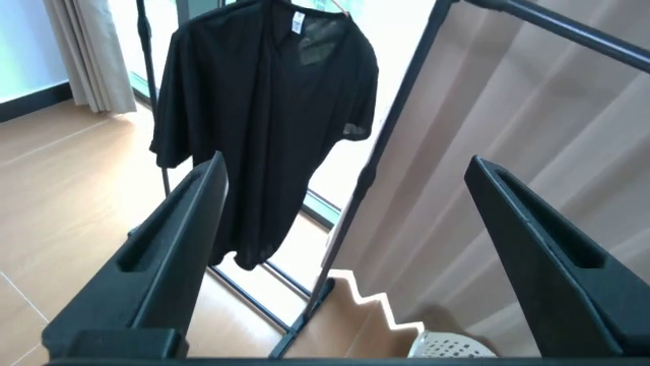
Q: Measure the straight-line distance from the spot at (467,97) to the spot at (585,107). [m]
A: 0.209m
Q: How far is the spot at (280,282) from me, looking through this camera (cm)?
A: 133.2cm
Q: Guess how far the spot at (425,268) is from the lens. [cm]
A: 110.7cm
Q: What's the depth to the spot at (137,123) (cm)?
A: 173.3cm
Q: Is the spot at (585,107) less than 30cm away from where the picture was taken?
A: no
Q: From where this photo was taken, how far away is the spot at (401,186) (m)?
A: 0.971m
